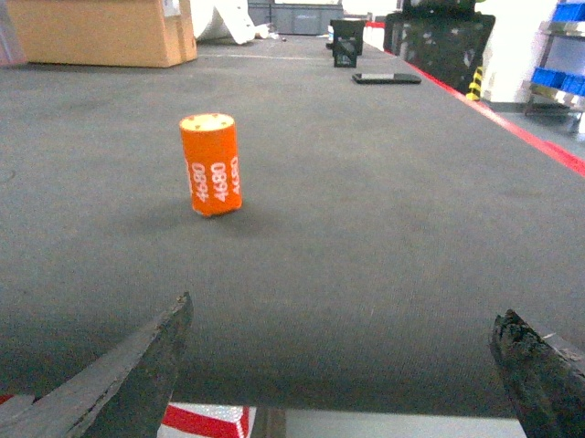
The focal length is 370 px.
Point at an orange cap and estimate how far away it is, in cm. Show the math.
Pixel: (211, 164)
Opposite edges: (205, 114), (221, 214)
Apparent size = sqrt((221 - 205)^2 + (214 - 114)^2) = 101 px
True size ≈ 8.7 cm
Distance from the camera = focal length * true size / apparent size = 370 * 8.7 / 101 = 31.9 cm
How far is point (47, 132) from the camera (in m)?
0.54
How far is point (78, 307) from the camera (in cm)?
24.0
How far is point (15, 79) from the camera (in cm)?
89.6
